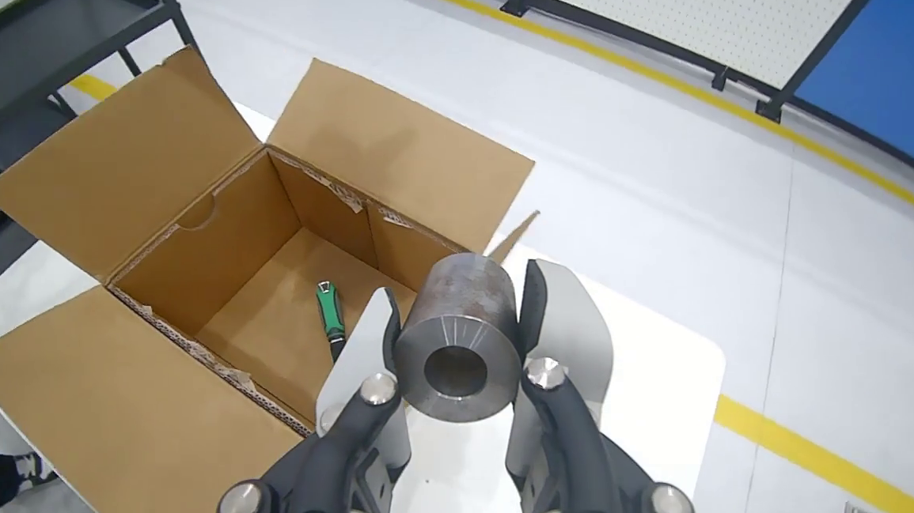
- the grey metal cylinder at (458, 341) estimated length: 52 millimeters.
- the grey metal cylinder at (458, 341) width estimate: 35 millimeters.
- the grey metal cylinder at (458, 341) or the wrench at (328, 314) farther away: The wrench.
